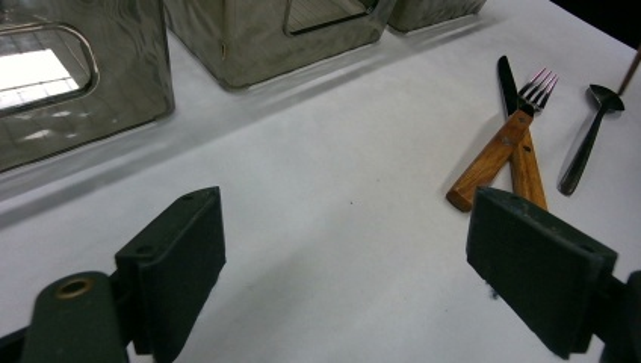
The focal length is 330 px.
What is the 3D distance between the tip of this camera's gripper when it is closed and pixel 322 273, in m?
0.050

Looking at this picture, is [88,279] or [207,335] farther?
[207,335]

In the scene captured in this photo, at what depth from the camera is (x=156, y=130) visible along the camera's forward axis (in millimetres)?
171

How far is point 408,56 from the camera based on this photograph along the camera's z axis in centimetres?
27.5

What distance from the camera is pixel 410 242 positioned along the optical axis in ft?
0.557

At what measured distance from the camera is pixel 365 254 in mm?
160

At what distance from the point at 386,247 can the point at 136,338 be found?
4.78 inches

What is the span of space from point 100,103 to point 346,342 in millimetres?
148

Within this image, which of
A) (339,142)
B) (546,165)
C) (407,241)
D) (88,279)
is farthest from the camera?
(546,165)

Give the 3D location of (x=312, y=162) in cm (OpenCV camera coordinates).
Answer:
(-0.5, -1.1, 18.5)

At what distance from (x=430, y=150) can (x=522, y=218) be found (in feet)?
0.471

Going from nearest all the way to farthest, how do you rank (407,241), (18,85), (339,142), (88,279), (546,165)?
(88,279)
(18,85)
(407,241)
(339,142)
(546,165)

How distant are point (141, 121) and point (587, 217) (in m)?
0.278

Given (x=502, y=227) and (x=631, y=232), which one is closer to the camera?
(x=502, y=227)

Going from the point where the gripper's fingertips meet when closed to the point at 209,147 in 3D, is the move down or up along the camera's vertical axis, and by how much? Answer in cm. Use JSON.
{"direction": "up", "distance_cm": 2.6}

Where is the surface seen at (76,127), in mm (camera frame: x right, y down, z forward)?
(-108, -24, 144)

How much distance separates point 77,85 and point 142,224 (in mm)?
62

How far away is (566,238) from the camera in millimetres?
67

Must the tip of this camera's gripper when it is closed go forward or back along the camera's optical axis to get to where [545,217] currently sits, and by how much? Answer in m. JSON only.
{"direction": "back", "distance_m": 0.037}

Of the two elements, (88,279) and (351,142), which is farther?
(351,142)

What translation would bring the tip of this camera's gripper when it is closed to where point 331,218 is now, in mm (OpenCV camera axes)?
(-4, 11, 54)

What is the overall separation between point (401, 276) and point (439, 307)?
22 mm

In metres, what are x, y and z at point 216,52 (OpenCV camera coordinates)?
(-0.058, -0.073, 0.184)

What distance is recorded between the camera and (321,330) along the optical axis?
0.443 feet

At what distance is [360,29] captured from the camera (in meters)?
0.241

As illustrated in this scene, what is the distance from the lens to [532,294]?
7.4 cm

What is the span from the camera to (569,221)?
0.682 feet
